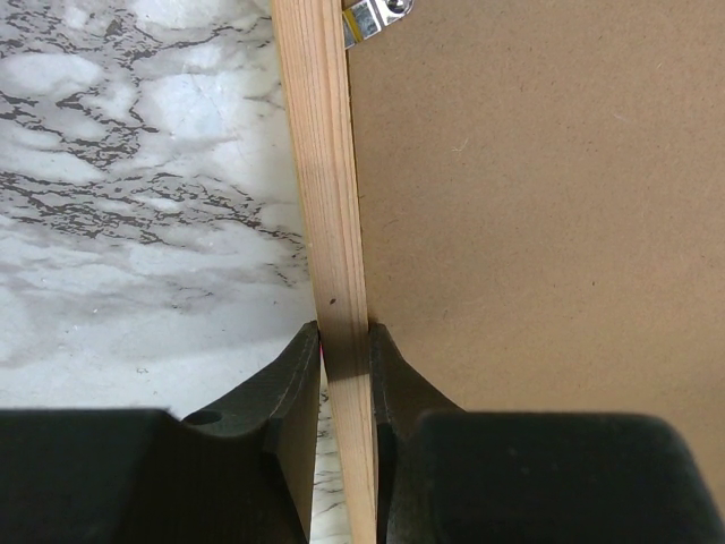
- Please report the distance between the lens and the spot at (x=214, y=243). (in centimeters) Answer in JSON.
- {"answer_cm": 13.6}
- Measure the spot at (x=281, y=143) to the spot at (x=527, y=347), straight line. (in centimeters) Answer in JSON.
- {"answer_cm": 11.7}
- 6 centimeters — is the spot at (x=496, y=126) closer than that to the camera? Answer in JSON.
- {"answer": false}
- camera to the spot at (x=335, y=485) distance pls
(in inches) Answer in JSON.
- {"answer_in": 8.0}
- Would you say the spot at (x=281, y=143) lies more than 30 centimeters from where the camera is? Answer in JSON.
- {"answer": false}
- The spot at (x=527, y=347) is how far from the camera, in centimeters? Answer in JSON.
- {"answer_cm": 17.1}
